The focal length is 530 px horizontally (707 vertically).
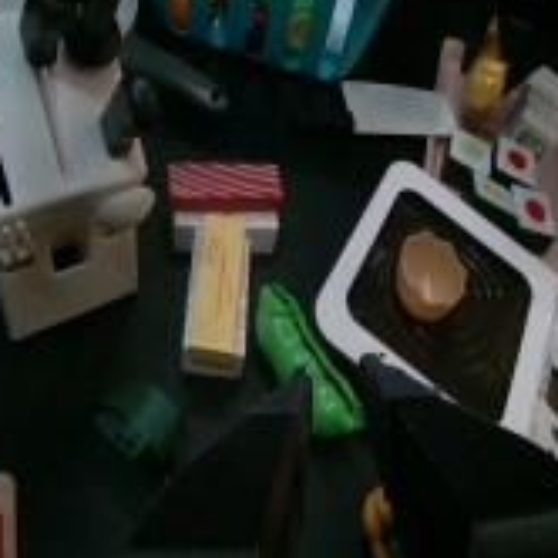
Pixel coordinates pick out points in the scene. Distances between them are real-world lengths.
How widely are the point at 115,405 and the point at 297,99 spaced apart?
263 millimetres

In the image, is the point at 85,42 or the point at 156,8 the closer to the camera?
the point at 85,42

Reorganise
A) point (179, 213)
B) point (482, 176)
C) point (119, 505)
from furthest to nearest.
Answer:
point (482, 176)
point (179, 213)
point (119, 505)

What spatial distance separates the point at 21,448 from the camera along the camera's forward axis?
0.928 ft

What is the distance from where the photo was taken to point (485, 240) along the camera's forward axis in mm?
380

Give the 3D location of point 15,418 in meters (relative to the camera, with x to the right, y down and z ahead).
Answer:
(-0.139, 0.056, 0.290)

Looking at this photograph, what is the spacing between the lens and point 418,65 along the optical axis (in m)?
0.52

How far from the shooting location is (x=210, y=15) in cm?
42.0

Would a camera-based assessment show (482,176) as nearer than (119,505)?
No

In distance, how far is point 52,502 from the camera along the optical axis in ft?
0.90

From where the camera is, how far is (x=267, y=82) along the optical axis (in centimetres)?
45.9

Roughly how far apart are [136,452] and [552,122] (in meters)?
0.42

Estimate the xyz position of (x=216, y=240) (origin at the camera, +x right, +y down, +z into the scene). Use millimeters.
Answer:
(-38, -18, 330)

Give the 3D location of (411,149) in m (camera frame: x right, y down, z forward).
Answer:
(0.117, -0.085, 0.459)

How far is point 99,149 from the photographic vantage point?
0.24m

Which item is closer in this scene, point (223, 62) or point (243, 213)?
point (243, 213)

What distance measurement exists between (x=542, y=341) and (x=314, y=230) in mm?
172

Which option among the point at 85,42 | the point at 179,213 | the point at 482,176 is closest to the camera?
the point at 85,42

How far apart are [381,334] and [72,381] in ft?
0.59

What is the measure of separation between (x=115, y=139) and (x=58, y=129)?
0.03 metres

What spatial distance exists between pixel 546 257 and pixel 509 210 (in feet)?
0.18

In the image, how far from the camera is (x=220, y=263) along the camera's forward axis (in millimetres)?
323

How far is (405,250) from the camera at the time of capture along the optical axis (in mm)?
326
